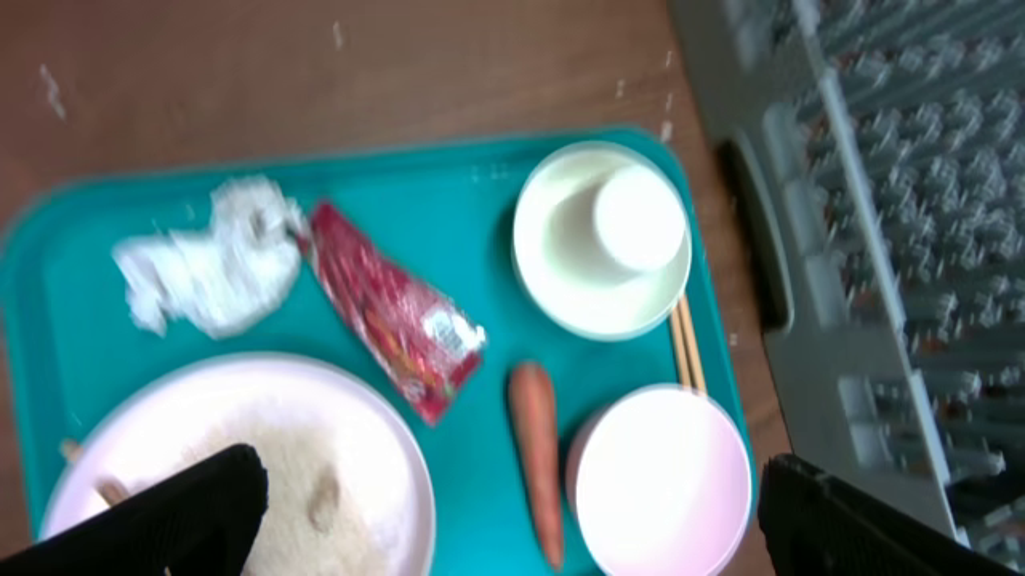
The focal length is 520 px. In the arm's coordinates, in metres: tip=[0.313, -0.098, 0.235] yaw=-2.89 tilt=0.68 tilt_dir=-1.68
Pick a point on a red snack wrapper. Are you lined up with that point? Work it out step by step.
Red snack wrapper: pixel (422, 336)
Spot straight below the gripper: (410, 412)
Offset right in the picture ≈ 0.007 m
Offset up in the picture ≈ 0.044 m
Picture right, in the arm's axes = (cos(yaw), sin(yaw)) = (cos(-2.89), sin(-2.89)) = (-0.969, -0.249)
Picture up, in the arm's axes = (-sin(yaw), cos(yaw)) = (0.249, -0.969)
Move = offset right * picture right + offset up * picture up = 0.007 * (-0.969, -0.249) + 0.044 * (0.249, -0.969) = (0.004, -0.044) m
New position = tip + move = (0.313, -0.098) + (0.004, -0.044) = (0.317, -0.142) m
Length of the move = sqrt(0.004^2 + (-0.044)^2) = 0.044 m
Lined up (within 0.02 m)? 0.044 >= 0.02, so no
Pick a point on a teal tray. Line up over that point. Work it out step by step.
Teal tray: pixel (428, 197)
Spot straight below the gripper: (410, 412)
Offset right in the picture ≈ 0.008 m
Offset up in the picture ≈ 0.134 m
Picture right, in the arm's axes = (cos(yaw), sin(yaw)) = (cos(-2.89), sin(-2.89)) = (-0.969, -0.249)
Picture up, in the arm's axes = (-sin(yaw), cos(yaw)) = (0.249, -0.969)
Move = offset right * picture right + offset up * picture up = 0.008 * (-0.969, -0.249) + 0.134 * (0.249, -0.969) = (0.026, -0.132) m
New position = tip + move = (0.313, -0.098) + (0.026, -0.132) = (0.339, -0.230) m
Length of the move = sqrt(0.026^2 + (-0.132)^2) = 0.135 m
Lined up before the move (within 0.02 m)? 0.135 >= 0.02, so no
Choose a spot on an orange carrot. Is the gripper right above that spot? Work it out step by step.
Orange carrot: pixel (532, 394)
Spot straight below the gripper: (410, 412)
Offset right in the picture ≈ 0.073 m
Offset up in the picture ≈ 0.009 m
Picture right, in the arm's axes = (cos(yaw), sin(yaw)) = (cos(-2.89), sin(-2.89)) = (-0.969, -0.249)
Picture up, in the arm's axes = (-sin(yaw), cos(yaw)) = (0.249, -0.969)
Move = offset right * picture right + offset up * picture up = 0.073 * (-0.969, -0.249) + 0.009 * (0.249, -0.969) = (-0.068, -0.027) m
New position = tip + move = (0.313, -0.098) + (-0.068, -0.027) = (0.245, -0.125) m
Length of the move = sqrt((-0.068)^2 + (-0.027)^2) = 0.073 m
Lined up (within 0.02 m)? 0.073 >= 0.02, so no
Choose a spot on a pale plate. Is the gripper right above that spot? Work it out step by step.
Pale plate: pixel (157, 424)
Spot straight below the gripper: (410, 412)
Offset right in the picture ≈ -0.129 m
Offset up in the picture ≈ -0.007 m
Picture right, in the arm's axes = (cos(yaw), sin(yaw)) = (cos(-2.89), sin(-2.89)) = (-0.969, -0.249)
Picture up, in the arm's axes = (-sin(yaw), cos(yaw)) = (0.249, -0.969)
Move = offset right * picture right + offset up * picture up = -0.129 * (-0.969, -0.249) + (-0.007) * (0.249, -0.969) = (0.123, 0.039) m
New position = tip + move = (0.313, -0.098) + (0.123, 0.039) = (0.436, -0.059) m
Length of the move = sqrt(0.123^2 + 0.039^2) = 0.129 m
Lined up (within 0.02 m)? 0.129 >= 0.02, so no
